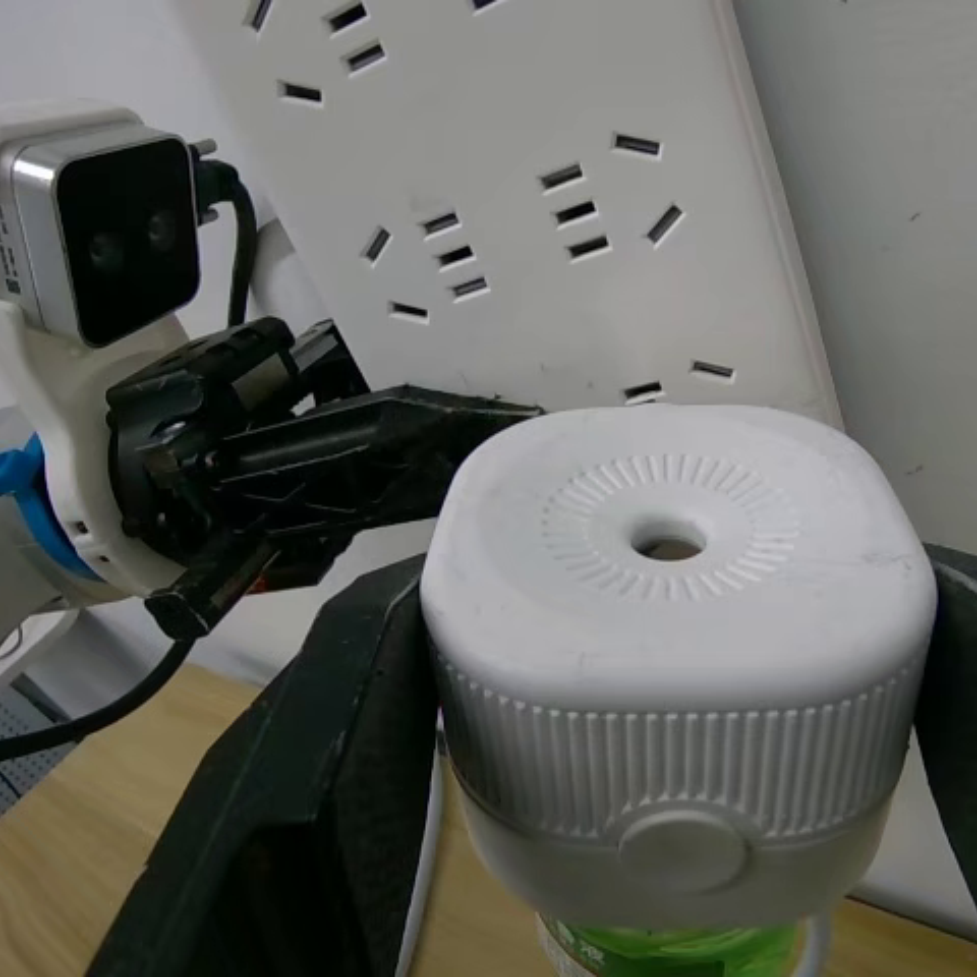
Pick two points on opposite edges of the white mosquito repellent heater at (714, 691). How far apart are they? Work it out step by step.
Real span ≈ 4.9 cm
Edges: (438, 691), (918, 691)
Span in the image = 918 − 438 = 480 px
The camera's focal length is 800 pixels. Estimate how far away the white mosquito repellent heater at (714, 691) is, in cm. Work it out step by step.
Distance = focal length × real span / span in the image = 800 × 4.9 / 480 = 8.2 cm
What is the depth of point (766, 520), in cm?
9.3
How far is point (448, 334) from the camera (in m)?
0.155
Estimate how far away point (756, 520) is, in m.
0.093
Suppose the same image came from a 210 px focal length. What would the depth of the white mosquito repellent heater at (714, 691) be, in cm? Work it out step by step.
Distance = focal length × real span / span in the image = 210 × 4.9 / 480 = 2.1 cm
